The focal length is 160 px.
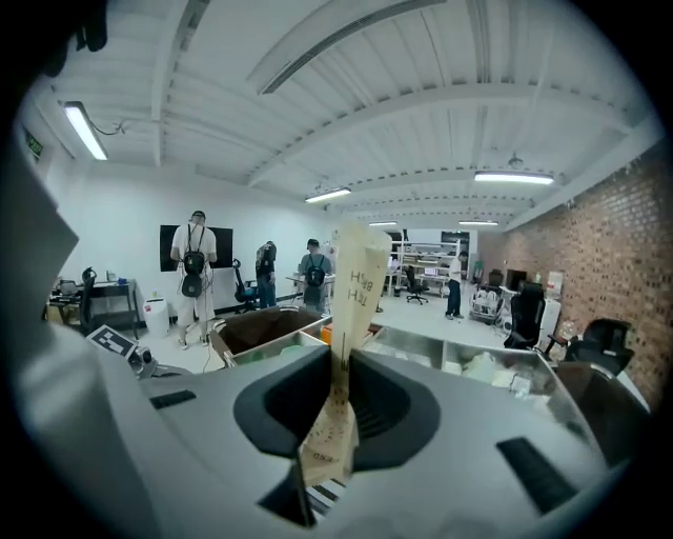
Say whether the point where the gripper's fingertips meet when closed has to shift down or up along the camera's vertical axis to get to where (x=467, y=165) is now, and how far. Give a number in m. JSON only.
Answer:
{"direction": "up", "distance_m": 1.655}

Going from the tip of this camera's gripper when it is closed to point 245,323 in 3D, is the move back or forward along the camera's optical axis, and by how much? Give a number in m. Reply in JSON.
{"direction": "forward", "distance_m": 0.500}

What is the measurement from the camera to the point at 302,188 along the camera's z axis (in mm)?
3721

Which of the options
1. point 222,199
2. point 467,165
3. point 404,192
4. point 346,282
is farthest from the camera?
point 404,192

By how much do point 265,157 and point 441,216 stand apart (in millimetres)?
4487

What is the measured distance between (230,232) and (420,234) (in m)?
4.754

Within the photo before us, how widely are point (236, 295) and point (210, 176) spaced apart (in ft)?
8.268

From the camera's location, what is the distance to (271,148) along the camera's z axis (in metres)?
2.017

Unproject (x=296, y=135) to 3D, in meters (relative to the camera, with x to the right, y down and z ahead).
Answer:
(-0.565, -1.772, 1.739)

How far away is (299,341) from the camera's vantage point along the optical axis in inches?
18.68

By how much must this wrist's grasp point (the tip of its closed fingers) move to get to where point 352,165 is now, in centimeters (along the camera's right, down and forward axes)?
(27.2, -183.3, 240.9)

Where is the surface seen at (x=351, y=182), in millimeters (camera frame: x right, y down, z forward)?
(307, -1850, 3245)

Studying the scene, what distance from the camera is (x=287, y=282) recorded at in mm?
4040

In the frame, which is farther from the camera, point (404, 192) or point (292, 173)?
point (404, 192)

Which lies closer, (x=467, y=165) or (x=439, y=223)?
(x=467, y=165)

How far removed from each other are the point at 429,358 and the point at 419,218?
467.8cm

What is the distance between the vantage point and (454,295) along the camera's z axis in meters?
2.766

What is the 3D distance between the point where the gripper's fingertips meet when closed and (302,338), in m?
0.413

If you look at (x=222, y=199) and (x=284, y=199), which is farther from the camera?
(x=284, y=199)

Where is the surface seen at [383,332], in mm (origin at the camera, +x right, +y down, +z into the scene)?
(156, 226, 508)

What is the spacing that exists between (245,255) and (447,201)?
4896mm

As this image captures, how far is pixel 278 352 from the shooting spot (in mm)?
414

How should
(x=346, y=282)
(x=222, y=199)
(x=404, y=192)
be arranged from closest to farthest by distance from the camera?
(x=346, y=282), (x=222, y=199), (x=404, y=192)

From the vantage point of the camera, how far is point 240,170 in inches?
101.18

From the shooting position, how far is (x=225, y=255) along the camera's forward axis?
8.211 feet

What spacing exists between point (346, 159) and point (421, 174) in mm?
1367

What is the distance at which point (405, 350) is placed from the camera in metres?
0.486
